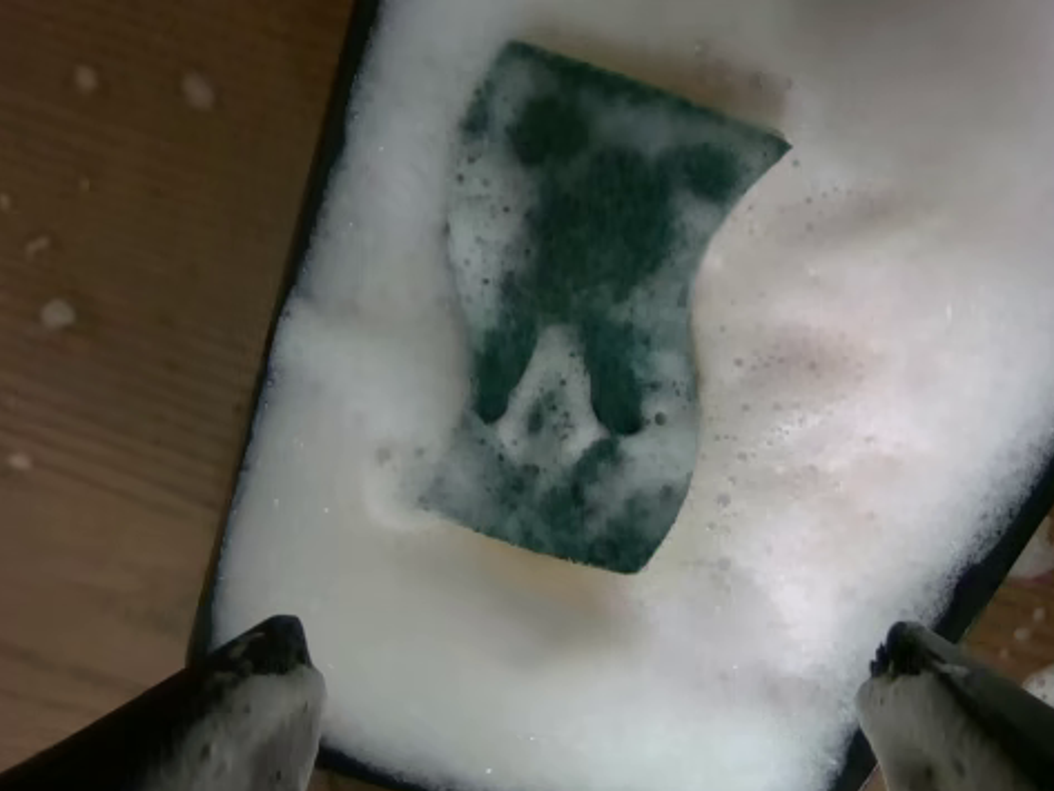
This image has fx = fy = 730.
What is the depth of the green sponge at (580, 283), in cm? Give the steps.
True size ≈ 12.5 cm
Opposite edges: (505, 540), (640, 82)
Size in pixels = √((640 - 505)² + (540 - 82)²) = 477 px
Depth = focal length × true size / size in pixels = 730 × 12.5 / 477 = 19.1 cm
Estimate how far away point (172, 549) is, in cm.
23.4
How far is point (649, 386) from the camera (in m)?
0.192
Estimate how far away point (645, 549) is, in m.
0.205
